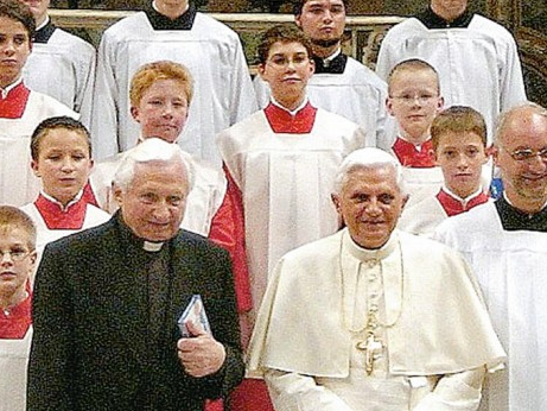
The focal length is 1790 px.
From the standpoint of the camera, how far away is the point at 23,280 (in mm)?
5481

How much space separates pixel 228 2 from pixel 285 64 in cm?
426

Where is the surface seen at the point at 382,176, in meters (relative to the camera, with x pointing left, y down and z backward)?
(-0.31, -0.08, -4.99)

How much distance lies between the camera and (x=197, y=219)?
249 inches

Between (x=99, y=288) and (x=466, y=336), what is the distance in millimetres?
1064

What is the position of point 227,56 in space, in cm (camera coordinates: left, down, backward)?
(19, -62, -749)

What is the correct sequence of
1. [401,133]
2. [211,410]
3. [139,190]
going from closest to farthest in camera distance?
[139,190], [211,410], [401,133]

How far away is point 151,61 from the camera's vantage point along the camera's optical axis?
7322 mm

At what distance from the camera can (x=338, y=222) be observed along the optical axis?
22.1 feet

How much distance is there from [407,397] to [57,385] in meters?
0.99

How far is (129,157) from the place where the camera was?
4890 millimetres

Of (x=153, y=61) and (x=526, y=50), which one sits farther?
(x=526, y=50)

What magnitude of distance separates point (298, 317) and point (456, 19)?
3.16 m

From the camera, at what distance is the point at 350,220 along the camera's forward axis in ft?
16.7

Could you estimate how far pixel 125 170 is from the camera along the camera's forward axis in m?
4.86

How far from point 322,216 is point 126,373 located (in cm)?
196

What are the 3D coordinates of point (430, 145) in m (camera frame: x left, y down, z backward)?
(-0.59, -0.23, -6.76)

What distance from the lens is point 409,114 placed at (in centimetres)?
670

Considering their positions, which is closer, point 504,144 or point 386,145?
point 504,144

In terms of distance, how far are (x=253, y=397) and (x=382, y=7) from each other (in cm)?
523

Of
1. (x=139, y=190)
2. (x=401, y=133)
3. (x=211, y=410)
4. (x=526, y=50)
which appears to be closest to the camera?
(x=139, y=190)

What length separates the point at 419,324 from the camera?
5062mm

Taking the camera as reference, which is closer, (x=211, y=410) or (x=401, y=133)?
(x=211, y=410)
